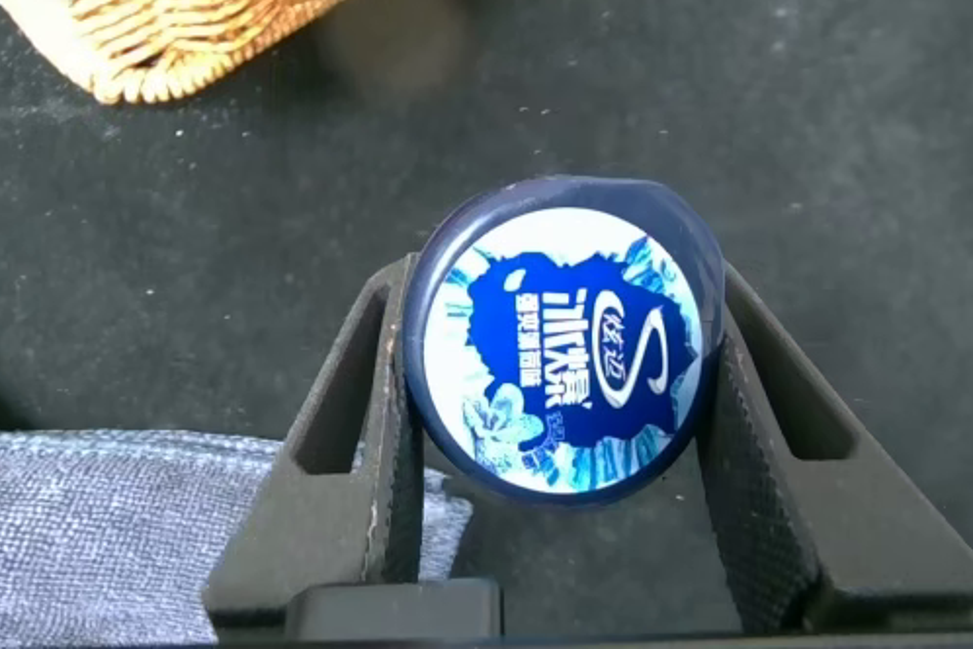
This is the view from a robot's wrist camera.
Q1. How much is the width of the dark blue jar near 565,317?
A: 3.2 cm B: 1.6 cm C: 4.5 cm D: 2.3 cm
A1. C

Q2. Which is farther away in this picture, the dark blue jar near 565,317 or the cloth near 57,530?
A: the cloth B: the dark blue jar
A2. A

